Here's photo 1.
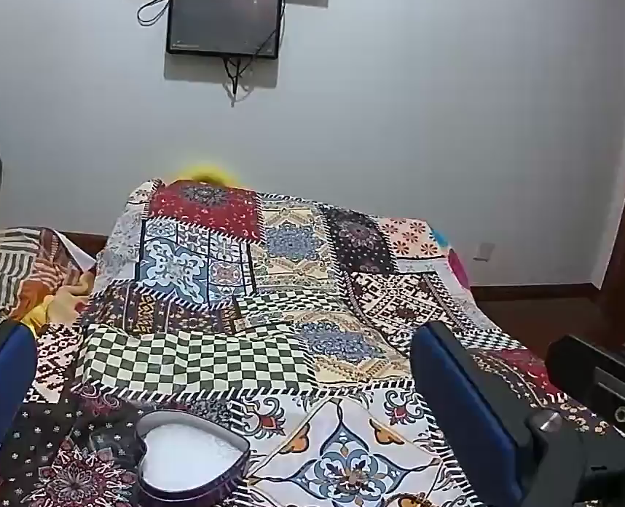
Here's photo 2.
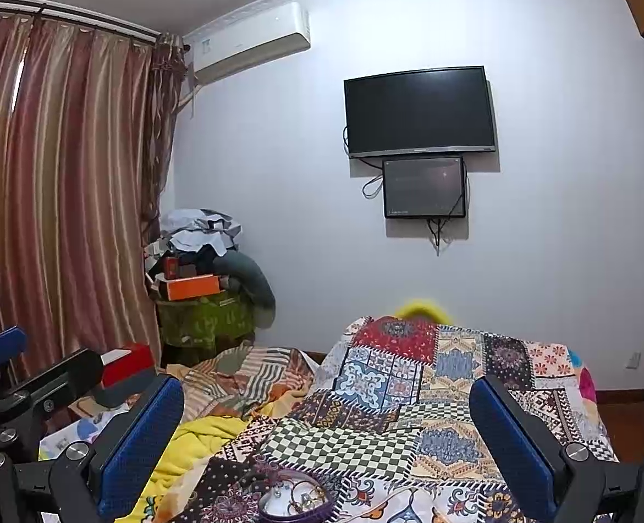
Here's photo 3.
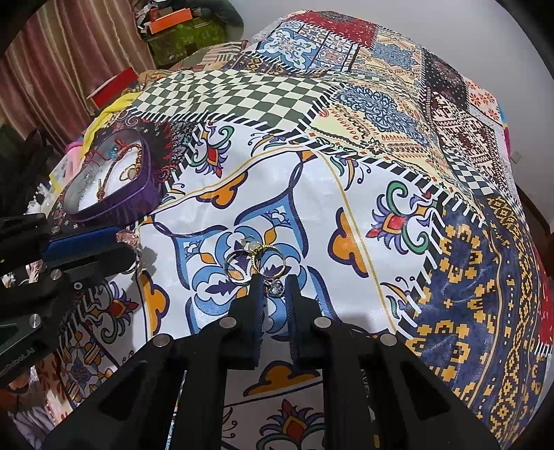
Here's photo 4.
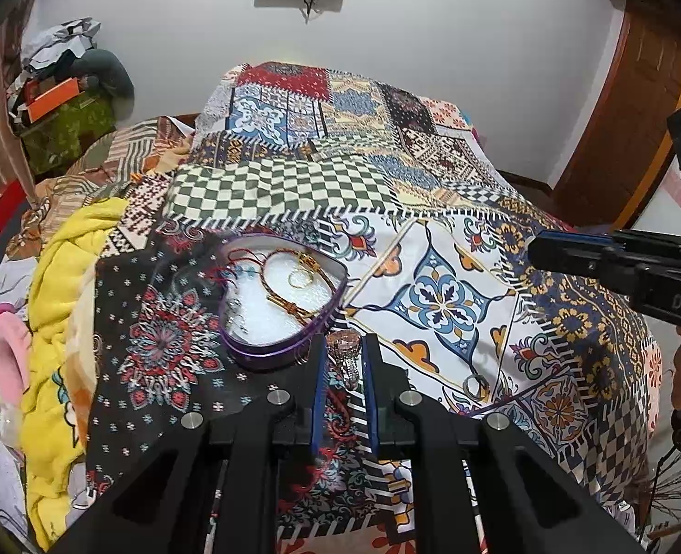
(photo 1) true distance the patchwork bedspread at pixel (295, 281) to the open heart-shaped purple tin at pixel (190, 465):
51 centimetres.
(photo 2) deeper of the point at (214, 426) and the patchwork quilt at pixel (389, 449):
The point at (214, 426).
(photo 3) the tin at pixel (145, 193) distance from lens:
14 centimetres.
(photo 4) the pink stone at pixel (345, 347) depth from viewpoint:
13 centimetres.
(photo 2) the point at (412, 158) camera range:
153 centimetres.
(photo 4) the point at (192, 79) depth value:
106 centimetres.
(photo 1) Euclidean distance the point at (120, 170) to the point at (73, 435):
143 centimetres.
